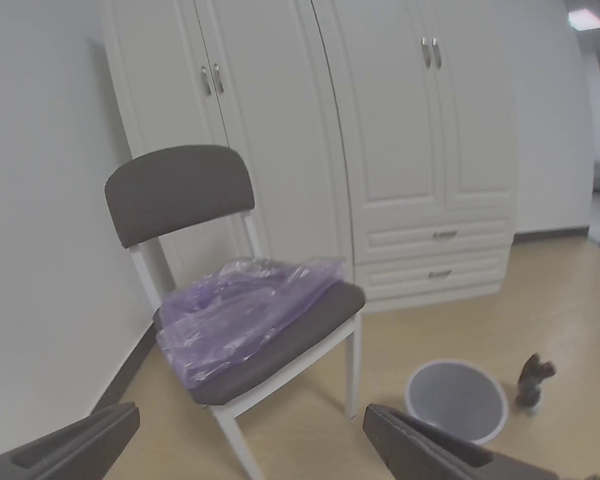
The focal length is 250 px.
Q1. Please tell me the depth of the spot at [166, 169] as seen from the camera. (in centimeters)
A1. 54.6 cm

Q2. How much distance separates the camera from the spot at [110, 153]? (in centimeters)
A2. 96.4 cm

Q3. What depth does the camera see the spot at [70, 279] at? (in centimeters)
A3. 62.4 cm

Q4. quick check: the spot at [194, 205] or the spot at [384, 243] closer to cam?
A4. the spot at [194, 205]

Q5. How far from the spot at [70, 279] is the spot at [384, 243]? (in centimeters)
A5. 119.4 cm

